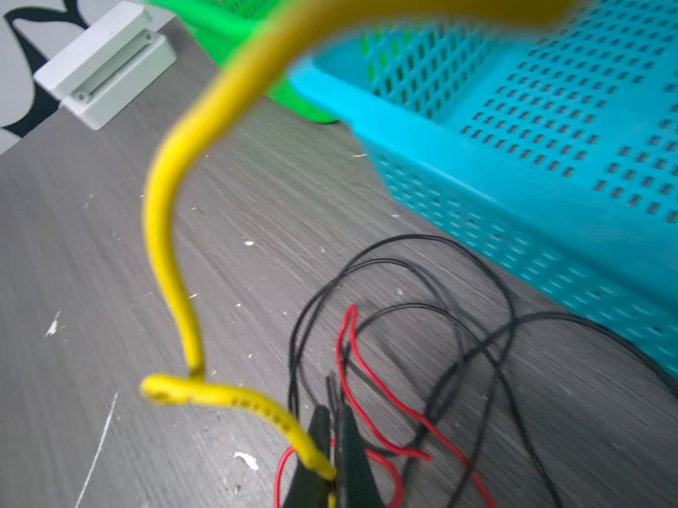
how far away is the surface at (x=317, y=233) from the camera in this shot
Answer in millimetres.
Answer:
207 mm
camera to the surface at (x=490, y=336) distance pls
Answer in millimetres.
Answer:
153 mm
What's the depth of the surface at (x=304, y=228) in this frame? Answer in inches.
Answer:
8.3 in
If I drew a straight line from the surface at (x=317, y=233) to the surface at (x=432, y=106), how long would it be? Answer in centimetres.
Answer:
11.6 cm
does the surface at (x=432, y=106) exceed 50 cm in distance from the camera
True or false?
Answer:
false
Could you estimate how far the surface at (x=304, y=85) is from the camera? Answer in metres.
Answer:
0.114 m
